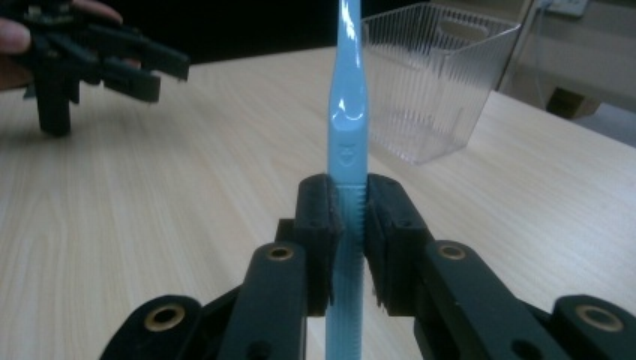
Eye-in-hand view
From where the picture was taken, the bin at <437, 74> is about 25.0 cm away.
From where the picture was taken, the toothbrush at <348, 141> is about 8.6 cm away.
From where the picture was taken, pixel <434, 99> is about 26.3 cm away.
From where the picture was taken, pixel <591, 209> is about 26.7 cm away.
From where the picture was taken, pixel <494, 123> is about 38.4 cm away.
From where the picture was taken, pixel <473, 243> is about 23.3 cm away.
